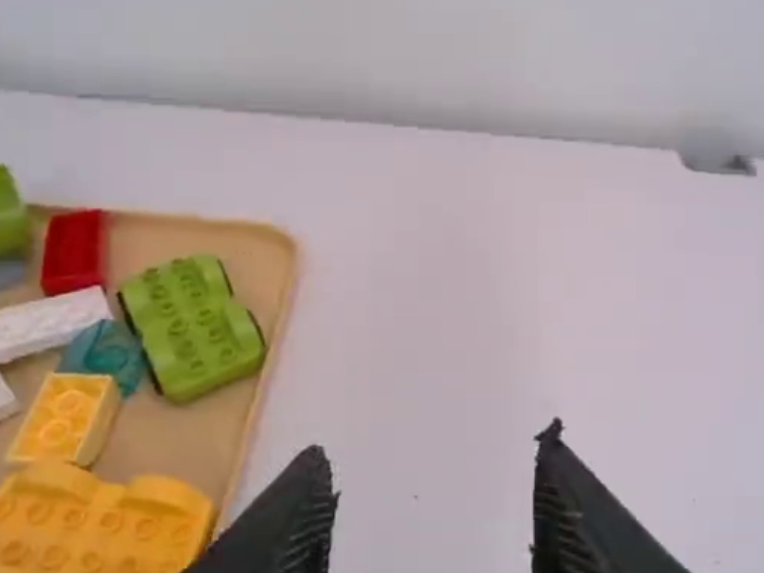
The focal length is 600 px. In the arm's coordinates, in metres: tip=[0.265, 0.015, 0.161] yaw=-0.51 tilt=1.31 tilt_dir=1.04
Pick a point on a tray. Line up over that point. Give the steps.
Tray: pixel (262, 254)
Where the gripper would land: below the image
Error right in the image ≈ -0.105 m
Error up in the image ≈ 0.263 m
Image right, in the arm's axes = (cos(yaw), sin(yaw)) = (cos(-0.51), sin(-0.51)) = (0.873, -0.488)
Image up, in the arm's axes = (-sin(yaw), cos(yaw)) = (0.488, 0.873)
Move = error right · image right + error up · image up = -0.105 · (0.873, -0.488) + 0.263 · (0.488, 0.873) = (0.037, 0.281) m
Target = tip + move = (0.265, 0.015) + (0.037, 0.281) = (0.302, 0.296) m
Distance to move = √(0.037² + 0.281²) = 0.283 m
Lined up before the move (within 0.02 m)? 0.283 ≥ 0.02, so no
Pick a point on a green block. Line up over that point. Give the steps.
Green block: pixel (193, 326)
Where the gripper would land: below the image
Error right in the image ≈ -0.126 m
Error up in the image ≈ 0.183 m
Image right, in the arm's axes = (cos(yaw), sin(yaw)) = (cos(-0.51), sin(-0.51)) = (0.873, -0.488)
Image up, in the arm's axes = (-sin(yaw), cos(yaw)) = (0.488, 0.873)
Move = error right · image right + error up · image up = -0.126 · (0.873, -0.488) + 0.183 · (0.488, 0.873) = (-0.021, 0.221) m
Target = tip + move = (0.265, 0.015) + (-0.021, 0.221) = (0.244, 0.236) m
Distance to move = √((-0.021)² + 0.221²) = 0.222 m
Lined up before the move (within 0.02 m)? 0.222 ≥ 0.02, so no
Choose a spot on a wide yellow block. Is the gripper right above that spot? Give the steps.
Wide yellow block: pixel (82, 537)
Where the gripper would land: below the image
Error right in the image ≈ -0.138 m
Error up in the image ≈ 0.063 m
Image right, in the arm's axes = (cos(yaw), sin(yaw)) = (cos(-0.51), sin(-0.51)) = (0.873, -0.488)
Image up, in the arm's axes = (-sin(yaw), cos(yaw)) = (0.488, 0.873)
Move = error right · image right + error up · image up = -0.138 · (0.873, -0.488) + 0.063 · (0.488, 0.873) = (-0.090, 0.122) m
Target = tip + move = (0.265, 0.015) + (-0.090, 0.122) = (0.175, 0.137) m
Distance to move = √((-0.090)² + 0.122²) = 0.152 m
Lined up (within 0.02 m)? 0.152 ≥ 0.02, so no
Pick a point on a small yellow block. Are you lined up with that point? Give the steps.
Small yellow block: pixel (66, 417)
Where the gripper would land: below the image
Error right in the image ≈ -0.171 m
Error up in the image ≈ 0.120 m
Image right, in the arm's axes = (cos(yaw), sin(yaw)) = (cos(-0.51), sin(-0.51)) = (0.873, -0.488)
Image up, in the arm's axes = (-sin(yaw), cos(yaw)) = (0.488, 0.873)
Move = error right · image right + error up · image up = -0.171 · (0.873, -0.488) + 0.120 · (0.488, 0.873) = (-0.091, 0.188) m
Target = tip + move = (0.265, 0.015) + (-0.091, 0.188) = (0.174, 0.203) m
Distance to move = √((-0.091)² + 0.188²) = 0.209 m
Lined up (within 0.02 m)? 0.209 ≥ 0.02, so no
